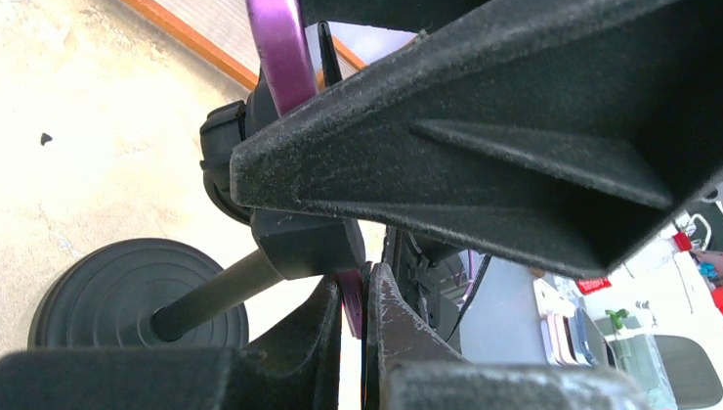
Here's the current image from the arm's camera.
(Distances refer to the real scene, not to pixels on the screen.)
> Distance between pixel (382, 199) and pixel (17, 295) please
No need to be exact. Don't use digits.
two hundred twenty-one millimetres
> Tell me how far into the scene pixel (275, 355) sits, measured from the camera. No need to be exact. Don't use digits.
seventy-five millimetres
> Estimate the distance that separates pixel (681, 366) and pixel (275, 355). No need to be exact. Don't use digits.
two thousand five hundred sixty-eight millimetres
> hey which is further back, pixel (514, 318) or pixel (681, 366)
pixel (681, 366)
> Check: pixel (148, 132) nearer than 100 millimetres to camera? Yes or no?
no
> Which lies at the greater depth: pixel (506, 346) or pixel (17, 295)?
pixel (506, 346)
